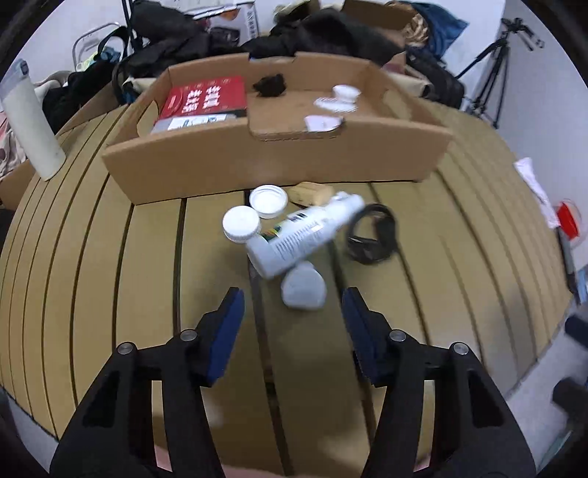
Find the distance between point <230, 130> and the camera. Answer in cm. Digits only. 13.7
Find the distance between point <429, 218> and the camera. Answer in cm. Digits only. 19.7
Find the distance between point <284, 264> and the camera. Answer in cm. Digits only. 14.1
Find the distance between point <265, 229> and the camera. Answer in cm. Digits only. 17.6
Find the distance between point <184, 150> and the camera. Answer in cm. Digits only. 14.1
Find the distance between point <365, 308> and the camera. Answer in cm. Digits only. 9.2
